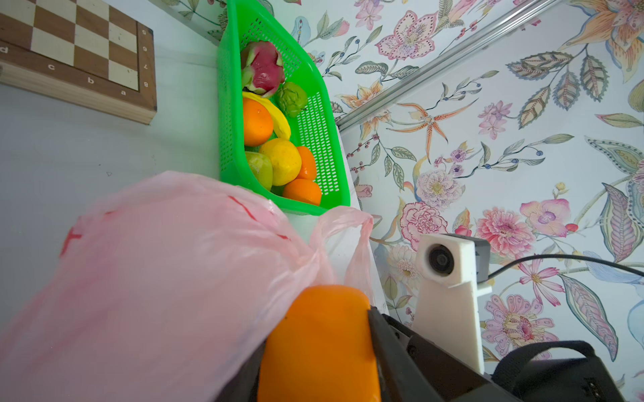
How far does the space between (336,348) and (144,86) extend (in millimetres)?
331

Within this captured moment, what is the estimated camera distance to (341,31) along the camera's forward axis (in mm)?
544

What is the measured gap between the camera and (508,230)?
1.886 feet

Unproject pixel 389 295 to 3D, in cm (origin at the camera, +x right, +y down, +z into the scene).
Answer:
(22.8, 30.2, 72.8)

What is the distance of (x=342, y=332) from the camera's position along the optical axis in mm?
81

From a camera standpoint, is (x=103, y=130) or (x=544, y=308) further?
(x=544, y=308)

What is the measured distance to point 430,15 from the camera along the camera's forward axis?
1.817ft

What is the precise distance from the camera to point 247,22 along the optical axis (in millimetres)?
426

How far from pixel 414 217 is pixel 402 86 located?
1.309ft

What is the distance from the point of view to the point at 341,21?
0.521 meters

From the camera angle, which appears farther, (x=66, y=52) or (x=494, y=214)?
(x=494, y=214)

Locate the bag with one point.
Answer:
(139,278)

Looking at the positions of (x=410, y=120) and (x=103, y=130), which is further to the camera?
(x=410, y=120)

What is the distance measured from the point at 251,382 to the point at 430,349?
0.137m

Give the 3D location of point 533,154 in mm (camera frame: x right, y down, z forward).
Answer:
(533, -94, 560)

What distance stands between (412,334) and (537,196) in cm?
60.2

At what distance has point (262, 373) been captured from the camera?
0.256ft

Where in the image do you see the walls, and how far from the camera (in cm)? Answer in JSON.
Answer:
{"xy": [522, 139], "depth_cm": 57.4}

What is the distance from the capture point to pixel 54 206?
0.198m
